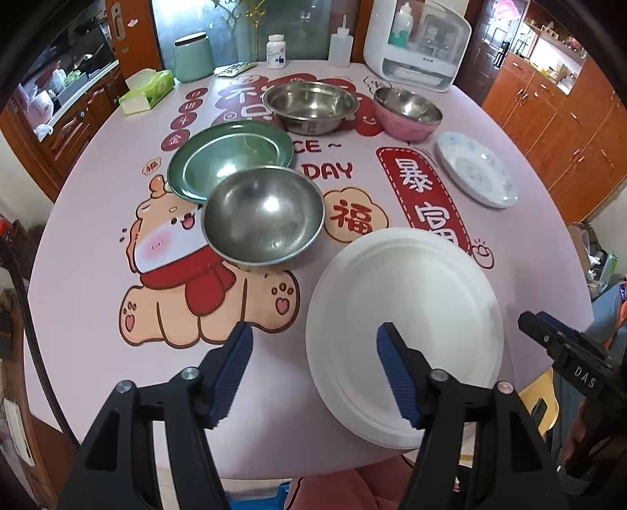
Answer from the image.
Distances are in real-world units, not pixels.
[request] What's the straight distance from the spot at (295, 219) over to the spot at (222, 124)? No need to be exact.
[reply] 235 mm
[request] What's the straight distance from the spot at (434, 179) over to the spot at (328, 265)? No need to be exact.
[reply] 238 mm
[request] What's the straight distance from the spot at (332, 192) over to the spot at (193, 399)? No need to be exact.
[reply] 271 mm
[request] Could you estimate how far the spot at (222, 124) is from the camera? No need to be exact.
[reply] 313 mm
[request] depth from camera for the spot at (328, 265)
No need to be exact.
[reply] 228 mm
